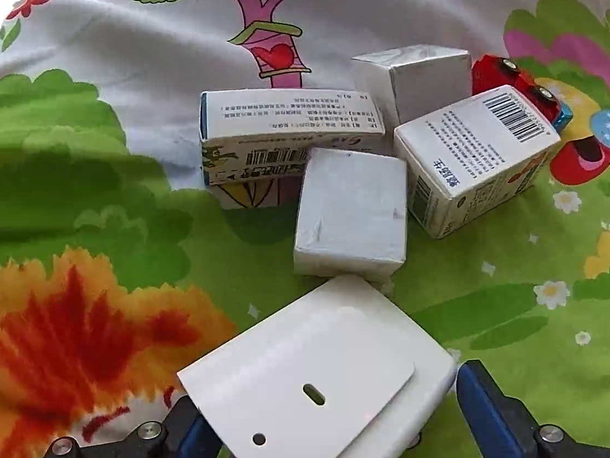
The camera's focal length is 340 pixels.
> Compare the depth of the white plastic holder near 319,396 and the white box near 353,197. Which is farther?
the white box
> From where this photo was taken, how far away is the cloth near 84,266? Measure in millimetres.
96 millimetres
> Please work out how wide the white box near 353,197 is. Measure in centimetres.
3.9 centimetres
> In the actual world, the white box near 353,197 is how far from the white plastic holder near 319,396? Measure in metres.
0.070 metres
